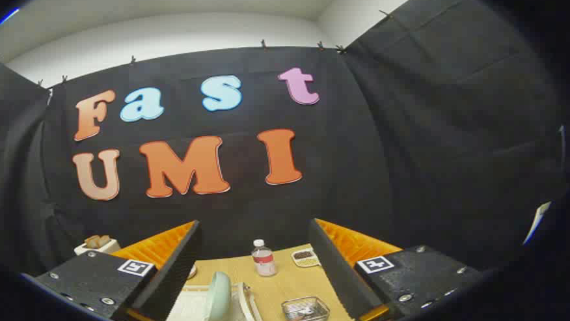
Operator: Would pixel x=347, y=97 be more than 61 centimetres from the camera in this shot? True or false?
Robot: True
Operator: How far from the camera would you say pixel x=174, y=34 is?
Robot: From where the picture was taken, pixel x=174, y=34 is about 89.2 centimetres away.
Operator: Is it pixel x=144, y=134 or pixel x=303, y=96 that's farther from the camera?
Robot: Of pixel x=144, y=134 and pixel x=303, y=96, the one farther from the camera is pixel x=303, y=96.
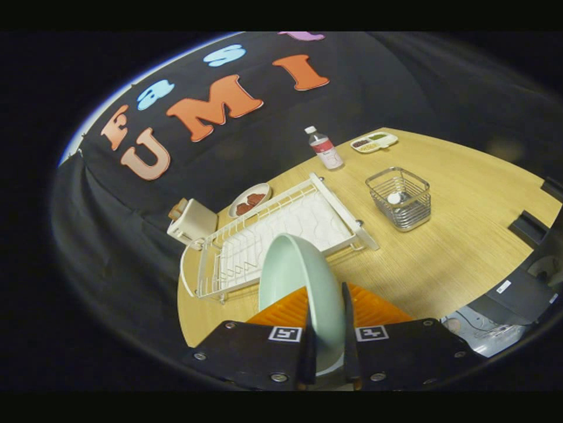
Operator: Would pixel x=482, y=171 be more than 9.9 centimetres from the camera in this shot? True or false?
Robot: True
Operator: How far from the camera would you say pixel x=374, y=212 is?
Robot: From where the picture was taken, pixel x=374, y=212 is about 35.0 centimetres away.
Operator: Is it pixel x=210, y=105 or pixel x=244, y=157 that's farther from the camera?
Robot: Of pixel x=210, y=105 and pixel x=244, y=157, the one farther from the camera is pixel x=244, y=157.
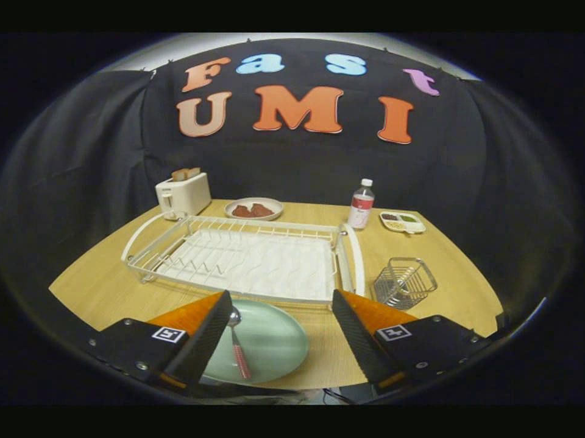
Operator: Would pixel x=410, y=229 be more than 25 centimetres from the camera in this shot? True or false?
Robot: True
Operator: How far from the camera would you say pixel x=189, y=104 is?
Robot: From where the picture was taken, pixel x=189, y=104 is about 65.5 centimetres away.
